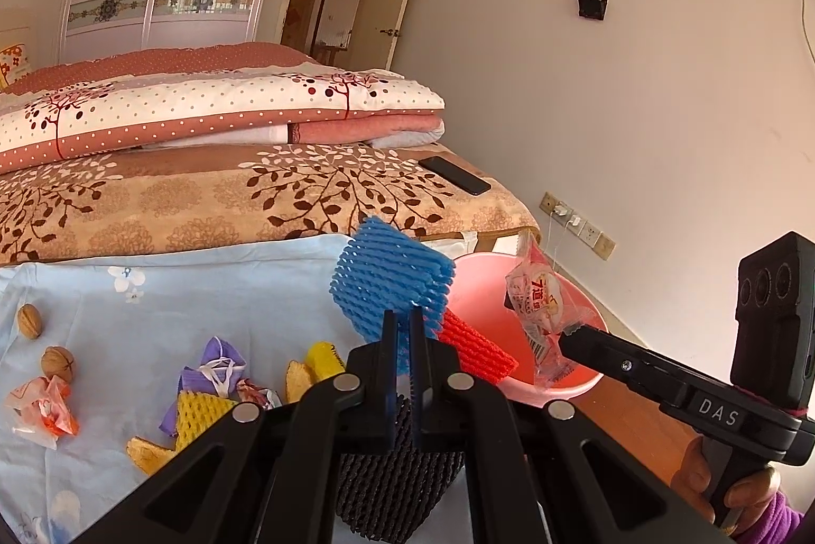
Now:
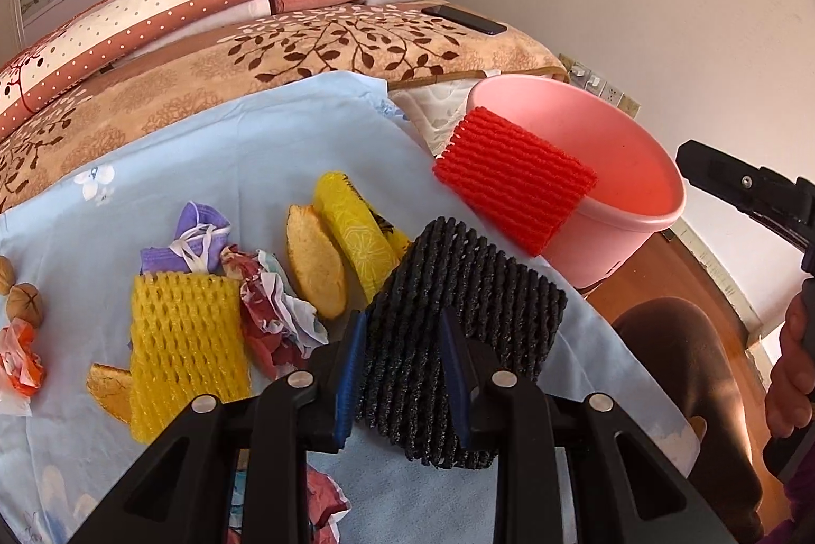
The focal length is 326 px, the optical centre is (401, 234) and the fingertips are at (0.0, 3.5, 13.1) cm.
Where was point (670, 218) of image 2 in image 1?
[583, 387]
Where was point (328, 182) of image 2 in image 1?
[320, 349]
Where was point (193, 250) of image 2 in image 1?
[218, 377]
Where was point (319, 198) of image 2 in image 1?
[312, 358]
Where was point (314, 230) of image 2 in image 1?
[306, 382]
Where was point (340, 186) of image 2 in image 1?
[328, 355]
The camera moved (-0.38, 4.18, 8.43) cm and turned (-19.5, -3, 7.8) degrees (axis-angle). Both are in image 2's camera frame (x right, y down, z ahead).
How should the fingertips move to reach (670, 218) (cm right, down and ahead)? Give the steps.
Match in image 1: (583, 387)
Lens distortion: too large to triangulate
Depth by eye ~ 17.9 cm
Right of the camera ~ 19.8 cm
Down from the camera ~ -1.2 cm
From the fingertips = (right, down, depth) - fingertips = (19.8, -1.2, 17.9) - (0.0, 3.5, 13.1) = (19.8, -4.7, 4.8) cm
Is that point where the fingertips would close? no
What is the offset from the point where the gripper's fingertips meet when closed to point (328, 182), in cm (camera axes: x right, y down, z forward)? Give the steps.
Match in image 1: (320, 349)
Lens distortion: too large to triangulate
Depth by eye ~ 18.2 cm
Right of the camera ~ -4.2 cm
Down from the camera ~ -3.0 cm
From the fingertips = (right, down, depth) - fingertips = (-4.2, -3.0, 18.2) - (0.0, 3.5, 13.1) = (-4.2, -6.5, 5.1) cm
Is that point where the fingertips would close? no
